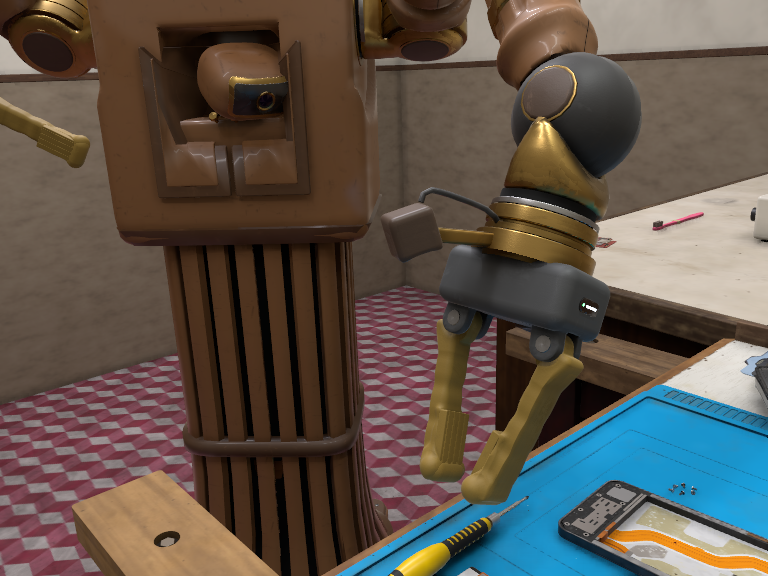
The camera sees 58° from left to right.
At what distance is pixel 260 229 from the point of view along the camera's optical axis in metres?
0.876

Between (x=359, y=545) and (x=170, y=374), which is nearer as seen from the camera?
(x=359, y=545)

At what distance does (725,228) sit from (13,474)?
189.3 centimetres

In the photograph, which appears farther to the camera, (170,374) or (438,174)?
(438,174)

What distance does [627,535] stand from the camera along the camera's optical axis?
0.413 m

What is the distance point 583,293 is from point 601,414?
0.798 feet

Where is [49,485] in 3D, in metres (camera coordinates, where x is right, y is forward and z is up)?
(-0.906, 1.889, -0.535)

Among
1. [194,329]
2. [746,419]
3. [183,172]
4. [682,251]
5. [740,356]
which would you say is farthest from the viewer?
[682,251]

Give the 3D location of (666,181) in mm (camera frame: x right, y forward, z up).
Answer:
(976, 2409, 368)

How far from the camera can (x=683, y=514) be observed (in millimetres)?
429

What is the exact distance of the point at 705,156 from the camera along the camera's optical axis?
2290mm

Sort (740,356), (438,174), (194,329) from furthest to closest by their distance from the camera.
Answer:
(438,174)
(194,329)
(740,356)

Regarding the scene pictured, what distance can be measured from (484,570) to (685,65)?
2.278 meters

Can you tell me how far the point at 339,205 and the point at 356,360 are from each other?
11.95 inches

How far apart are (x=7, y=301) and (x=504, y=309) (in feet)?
7.753

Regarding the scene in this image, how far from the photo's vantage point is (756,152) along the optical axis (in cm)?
217.0

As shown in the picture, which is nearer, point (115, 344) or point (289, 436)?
point (289, 436)

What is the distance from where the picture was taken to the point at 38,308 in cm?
240.3

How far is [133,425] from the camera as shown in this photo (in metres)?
2.205

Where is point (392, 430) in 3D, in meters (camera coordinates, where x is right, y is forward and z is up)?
(0.026, 2.116, -0.432)

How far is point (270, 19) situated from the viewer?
802 millimetres

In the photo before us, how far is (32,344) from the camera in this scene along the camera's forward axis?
2413 millimetres

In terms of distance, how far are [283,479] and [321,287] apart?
12.18 inches
